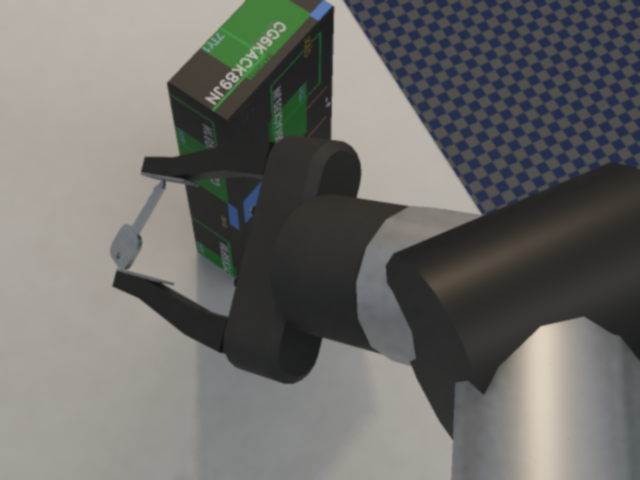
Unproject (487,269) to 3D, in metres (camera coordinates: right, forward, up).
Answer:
(0.058, 0.445, -0.010)

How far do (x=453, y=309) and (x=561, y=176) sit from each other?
48.30 inches

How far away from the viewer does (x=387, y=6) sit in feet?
5.748

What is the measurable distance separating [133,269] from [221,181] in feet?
0.465

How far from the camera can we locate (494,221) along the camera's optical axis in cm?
46.8

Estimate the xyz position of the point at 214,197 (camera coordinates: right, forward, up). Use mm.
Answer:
(-61, 741, 25)

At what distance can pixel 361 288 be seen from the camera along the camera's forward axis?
1.675 ft

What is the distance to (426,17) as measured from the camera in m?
1.744

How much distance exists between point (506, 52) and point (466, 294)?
1.322 metres

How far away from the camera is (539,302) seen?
1.440 ft

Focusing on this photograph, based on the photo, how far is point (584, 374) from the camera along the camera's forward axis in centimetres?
42.5

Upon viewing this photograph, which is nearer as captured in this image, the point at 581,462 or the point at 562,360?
the point at 581,462

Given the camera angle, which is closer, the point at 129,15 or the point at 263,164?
the point at 263,164

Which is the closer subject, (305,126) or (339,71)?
(305,126)

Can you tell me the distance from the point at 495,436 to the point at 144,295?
11.22 inches

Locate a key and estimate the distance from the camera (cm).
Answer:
[130,234], 68.6 cm

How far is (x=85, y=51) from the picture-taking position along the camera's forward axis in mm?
908

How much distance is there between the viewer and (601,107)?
5.509ft
